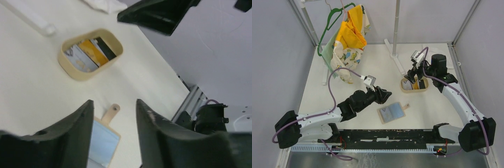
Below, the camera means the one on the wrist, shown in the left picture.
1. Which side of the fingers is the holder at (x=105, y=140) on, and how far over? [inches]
left: 0.8 inches
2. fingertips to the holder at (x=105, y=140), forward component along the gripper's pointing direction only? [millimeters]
~34 millimeters
